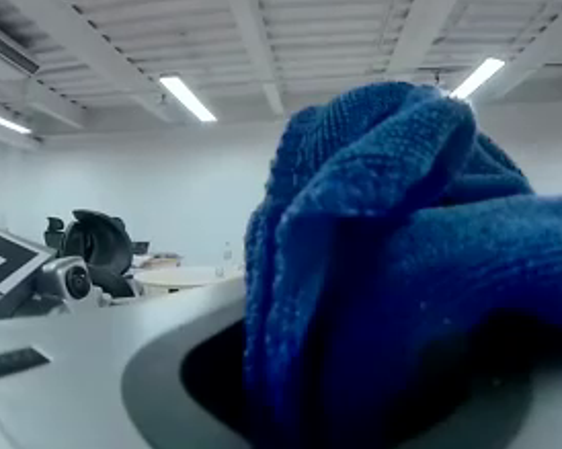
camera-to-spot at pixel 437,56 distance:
2.91 meters
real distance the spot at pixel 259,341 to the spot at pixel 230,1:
2.45 meters
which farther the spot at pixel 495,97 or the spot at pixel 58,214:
the spot at pixel 58,214
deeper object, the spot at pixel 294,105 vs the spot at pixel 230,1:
the spot at pixel 294,105
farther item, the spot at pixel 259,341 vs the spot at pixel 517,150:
the spot at pixel 517,150
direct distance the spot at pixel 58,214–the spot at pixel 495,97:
6.35 meters
